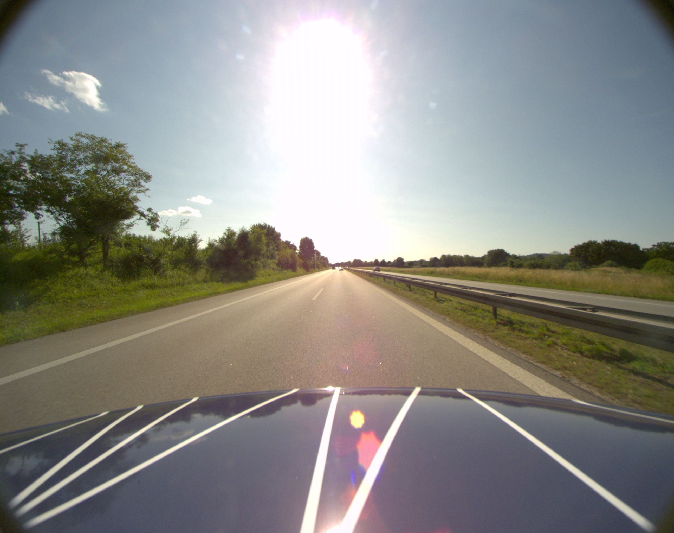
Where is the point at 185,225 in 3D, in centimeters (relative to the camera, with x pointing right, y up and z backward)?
(-1245, 356, -1926)

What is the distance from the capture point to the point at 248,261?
34201 millimetres

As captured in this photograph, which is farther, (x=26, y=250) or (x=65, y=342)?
(x=26, y=250)

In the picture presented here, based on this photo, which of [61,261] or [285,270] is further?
[285,270]

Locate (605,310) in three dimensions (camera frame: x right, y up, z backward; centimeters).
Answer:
(984, -152, -872)

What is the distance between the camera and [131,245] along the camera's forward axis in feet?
58.4

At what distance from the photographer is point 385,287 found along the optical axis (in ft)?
55.2

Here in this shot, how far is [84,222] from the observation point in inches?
458

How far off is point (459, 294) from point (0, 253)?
18.3 meters

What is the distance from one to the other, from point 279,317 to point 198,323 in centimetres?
246

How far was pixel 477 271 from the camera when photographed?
35338 mm

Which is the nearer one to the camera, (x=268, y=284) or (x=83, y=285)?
(x=83, y=285)

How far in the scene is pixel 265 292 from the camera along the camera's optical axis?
52.9ft

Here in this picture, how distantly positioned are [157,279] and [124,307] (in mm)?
4589

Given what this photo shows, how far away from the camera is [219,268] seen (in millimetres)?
24872

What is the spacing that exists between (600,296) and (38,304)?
26.9m

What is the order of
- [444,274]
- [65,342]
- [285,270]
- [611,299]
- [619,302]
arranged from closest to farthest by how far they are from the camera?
[65,342]
[619,302]
[611,299]
[444,274]
[285,270]

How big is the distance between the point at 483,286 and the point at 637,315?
1124cm

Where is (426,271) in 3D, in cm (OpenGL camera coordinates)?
(2002, -46, -5352)

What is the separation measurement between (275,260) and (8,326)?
1605 inches

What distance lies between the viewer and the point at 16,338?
593cm

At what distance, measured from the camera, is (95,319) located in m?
8.14

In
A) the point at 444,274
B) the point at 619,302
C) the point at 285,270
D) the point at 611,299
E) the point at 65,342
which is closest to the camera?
the point at 65,342
